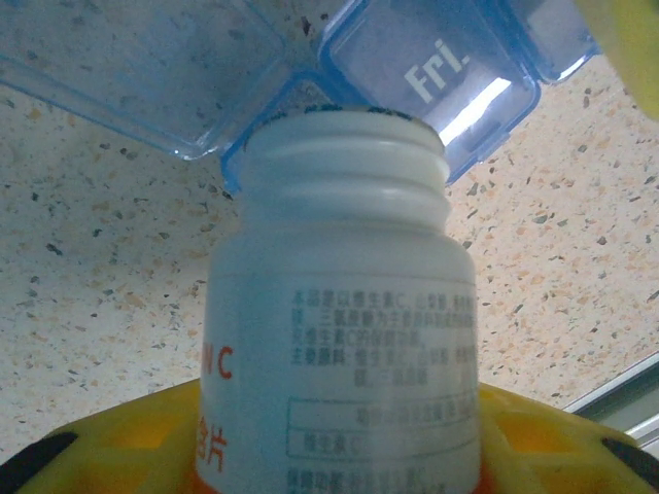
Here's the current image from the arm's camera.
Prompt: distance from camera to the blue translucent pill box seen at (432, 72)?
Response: It's about 80 mm away.

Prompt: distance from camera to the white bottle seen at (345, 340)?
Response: It's about 57 mm away.

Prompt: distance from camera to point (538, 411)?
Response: It's about 75 mm away.

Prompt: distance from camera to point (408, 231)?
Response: It's about 63 mm away.

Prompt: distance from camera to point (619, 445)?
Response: It's about 66 mm away.

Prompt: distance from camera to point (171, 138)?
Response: It's about 95 mm away.

